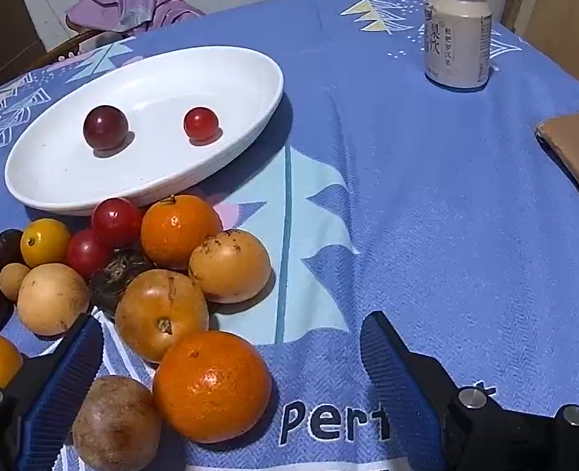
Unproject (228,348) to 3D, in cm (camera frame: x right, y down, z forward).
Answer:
(-2.2, 4.3, 14.6)

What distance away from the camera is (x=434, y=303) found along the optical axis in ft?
0.612

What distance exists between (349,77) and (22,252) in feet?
1.047

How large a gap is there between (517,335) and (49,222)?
0.275 m

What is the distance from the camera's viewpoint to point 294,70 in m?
0.389

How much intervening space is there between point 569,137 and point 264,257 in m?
0.241

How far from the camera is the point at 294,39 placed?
45.1cm

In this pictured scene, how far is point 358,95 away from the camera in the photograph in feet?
1.105

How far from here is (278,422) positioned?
0.510 ft

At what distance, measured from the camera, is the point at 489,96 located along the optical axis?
0.311m

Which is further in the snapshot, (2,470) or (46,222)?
(46,222)

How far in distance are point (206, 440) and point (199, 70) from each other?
357mm

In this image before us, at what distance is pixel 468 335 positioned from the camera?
17.0cm

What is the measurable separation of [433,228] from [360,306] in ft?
0.221

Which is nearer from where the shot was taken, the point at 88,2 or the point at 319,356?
the point at 319,356

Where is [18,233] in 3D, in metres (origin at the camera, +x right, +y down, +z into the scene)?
(-0.181, 0.001, 0.223)

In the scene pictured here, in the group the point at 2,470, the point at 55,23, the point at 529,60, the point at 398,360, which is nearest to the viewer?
the point at 2,470

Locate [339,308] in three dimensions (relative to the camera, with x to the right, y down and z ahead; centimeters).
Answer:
(2.4, 3.5, 18.7)

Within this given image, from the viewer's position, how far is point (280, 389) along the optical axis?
0.167m

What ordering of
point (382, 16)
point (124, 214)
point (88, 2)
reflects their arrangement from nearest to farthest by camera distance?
1. point (124, 214)
2. point (382, 16)
3. point (88, 2)

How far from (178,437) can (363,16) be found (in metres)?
0.524

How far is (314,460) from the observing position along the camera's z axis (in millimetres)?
135

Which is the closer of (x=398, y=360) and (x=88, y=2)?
(x=398, y=360)
